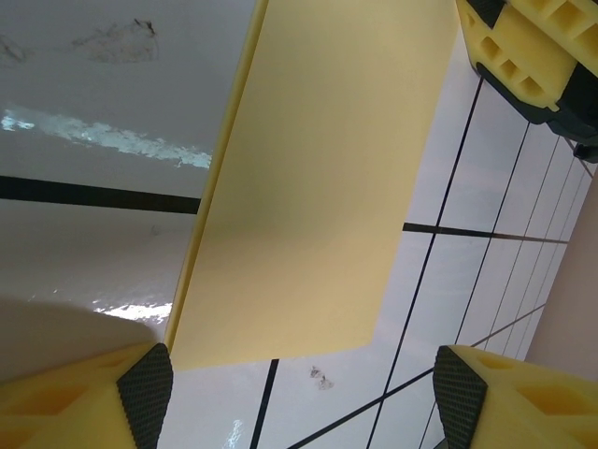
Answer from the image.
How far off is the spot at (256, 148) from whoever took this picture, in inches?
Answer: About 4 in.
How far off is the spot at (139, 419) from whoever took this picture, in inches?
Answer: About 3 in.
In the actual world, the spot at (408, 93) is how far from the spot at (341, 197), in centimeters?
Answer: About 5 cm.
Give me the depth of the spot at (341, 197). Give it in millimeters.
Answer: About 129 mm.
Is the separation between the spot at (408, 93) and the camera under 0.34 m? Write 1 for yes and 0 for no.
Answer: 1
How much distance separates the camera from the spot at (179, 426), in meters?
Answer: About 0.11 m.
